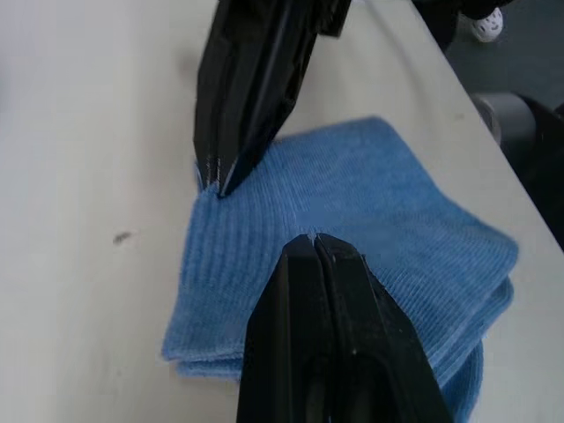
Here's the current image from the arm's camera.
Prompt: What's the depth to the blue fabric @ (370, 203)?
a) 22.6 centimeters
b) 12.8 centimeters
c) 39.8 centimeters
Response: b)

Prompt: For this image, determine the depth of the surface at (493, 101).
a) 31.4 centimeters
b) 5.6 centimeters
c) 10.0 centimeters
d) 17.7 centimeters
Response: a)

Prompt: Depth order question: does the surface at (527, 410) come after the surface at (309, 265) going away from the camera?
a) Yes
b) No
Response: a)

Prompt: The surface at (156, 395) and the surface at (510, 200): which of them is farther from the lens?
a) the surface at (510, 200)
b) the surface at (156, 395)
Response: a)

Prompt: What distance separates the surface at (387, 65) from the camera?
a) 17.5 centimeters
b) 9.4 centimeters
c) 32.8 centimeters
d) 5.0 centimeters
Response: a)

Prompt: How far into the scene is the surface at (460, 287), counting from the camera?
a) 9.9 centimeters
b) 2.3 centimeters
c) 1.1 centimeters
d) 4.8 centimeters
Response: a)

